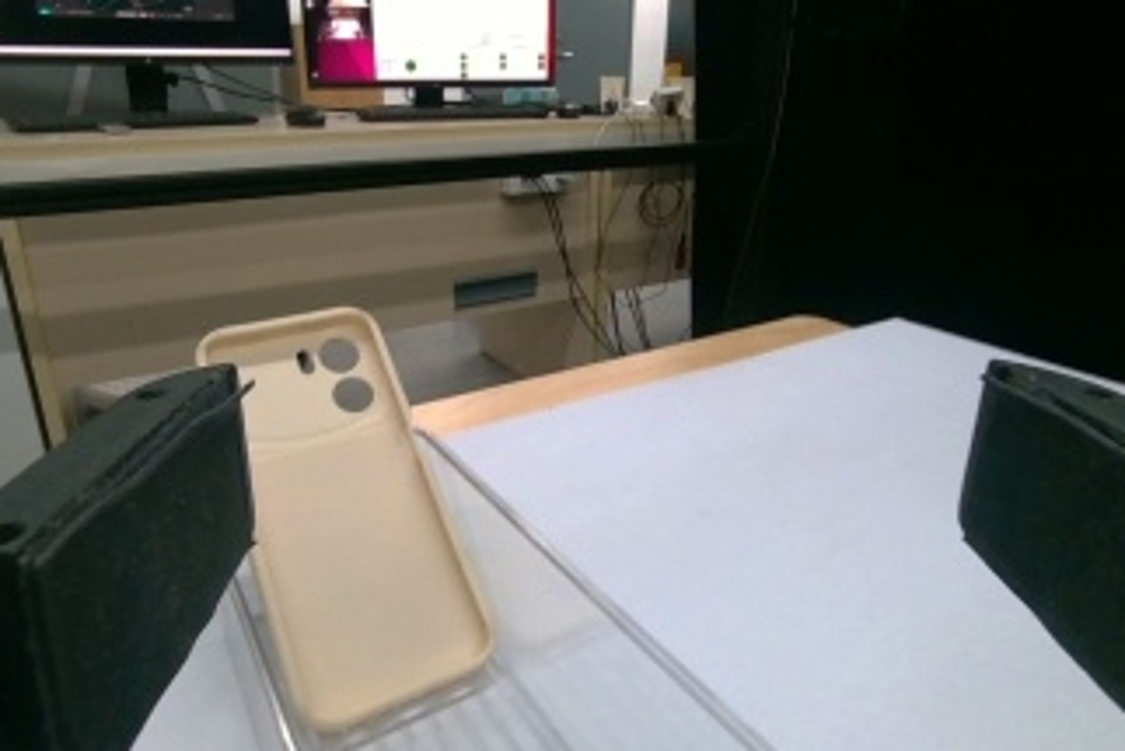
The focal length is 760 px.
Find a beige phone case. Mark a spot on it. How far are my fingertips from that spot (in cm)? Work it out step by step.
Where the fingertips would meet: pixel (587, 394), depth ≈ 11.4 cm
Beige phone case: pixel (347, 522), depth ≈ 30.9 cm
Forward = object depth - fingertip depth = 30.9 - 11.4 = 19.5 cm
Right of the fingertips ≈ -8.1 cm
Down from the fingertips ≈ 6.5 cm
Distance = √(forward² + right² + down²) = √(19.5² + (-8.1)² + 6.5²) = 22.1 cm
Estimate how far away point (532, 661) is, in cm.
30.7
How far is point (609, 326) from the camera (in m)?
1.932
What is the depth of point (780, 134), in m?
1.488
